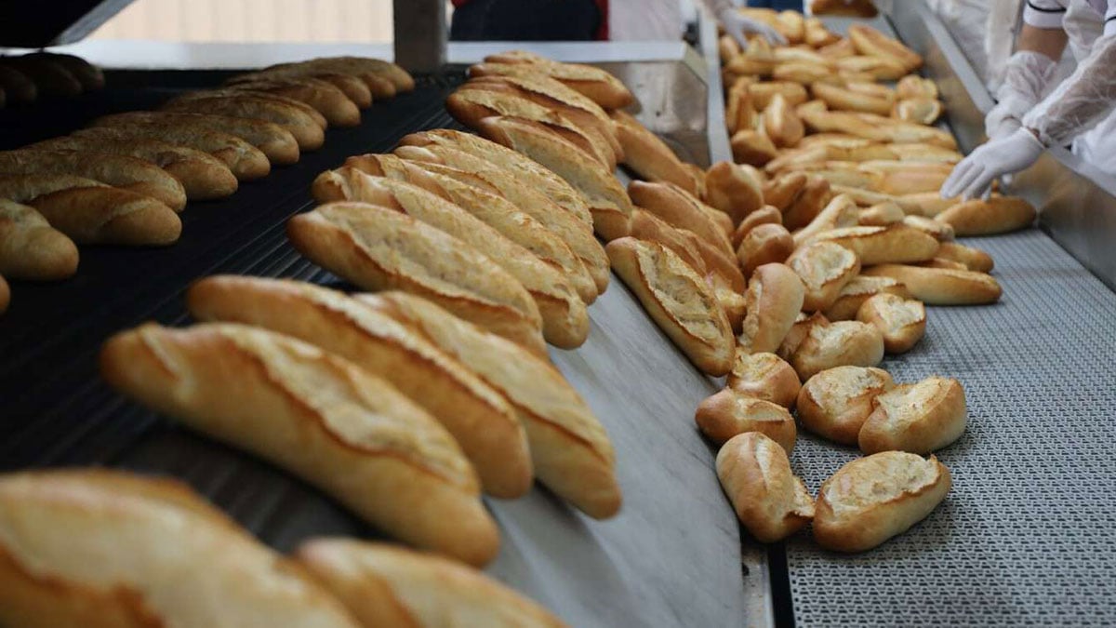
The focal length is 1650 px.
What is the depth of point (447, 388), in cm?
118.9
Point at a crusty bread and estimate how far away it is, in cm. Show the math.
Location: (312, 427)
Opposite edges: (121, 333), (496, 531)
Size in pixels = √((496 - 121)² + (531 - 333)²) = 424 px
Actual size ≈ 28.8 cm
Distance from the camera = focal length · actual size / size in pixels = 1650 · 28.8 / 424 = 112.1 cm
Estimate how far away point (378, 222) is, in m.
1.420
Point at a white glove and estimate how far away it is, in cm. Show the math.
Location: (992, 165)
Opposite edges: (942, 193), (1037, 138)
Size in pixels = √((1037 - 942)² + (193 - 138)²) = 110 px
Actual size ≈ 17.2 cm
Distance from the camera = focal length · actual size / size in pixels = 1650 · 17.2 / 110 = 258.0 cm
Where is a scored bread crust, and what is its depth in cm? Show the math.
Location: (384, 362)
Opposite edges: (206, 278), (528, 453)
Size in pixels = √((528 - 206)² + (453 - 278)²) = 366 px
Actual size ≈ 26.5 cm
Distance from the camera = focal length · actual size / size in pixels = 1650 · 26.5 / 366 = 119.5 cm
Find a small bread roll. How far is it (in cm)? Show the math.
Location: (877, 500)
Opposite edges: (814, 529), (945, 468)
Size in pixels = √((945 - 814)² + (529 - 468)²) = 145 px
Actual size ≈ 13.6 cm
Distance from the camera = focal length · actual size / size in pixels = 1650 · 13.6 / 145 = 154.8 cm
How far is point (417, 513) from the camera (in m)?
1.101
